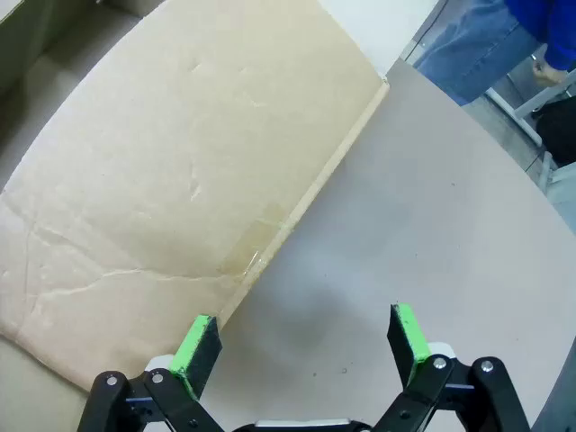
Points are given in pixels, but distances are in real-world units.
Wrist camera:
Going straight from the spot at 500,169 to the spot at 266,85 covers 30.1 cm.
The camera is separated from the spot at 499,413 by 6.6 cm.
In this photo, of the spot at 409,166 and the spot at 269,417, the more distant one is the spot at 409,166.
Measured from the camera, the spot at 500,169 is 31.1 cm away.
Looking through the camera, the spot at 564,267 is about 30.7 cm away.
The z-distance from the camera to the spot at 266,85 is 14.6 cm.
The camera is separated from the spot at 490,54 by 62.0 cm.
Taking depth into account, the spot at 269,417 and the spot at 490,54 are 87.2 cm apart.
